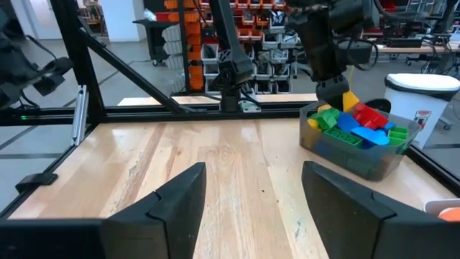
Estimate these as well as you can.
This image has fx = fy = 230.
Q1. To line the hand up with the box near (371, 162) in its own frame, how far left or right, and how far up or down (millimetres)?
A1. 241 mm right; 144 mm down

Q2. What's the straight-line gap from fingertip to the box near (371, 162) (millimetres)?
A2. approximately 393 mm

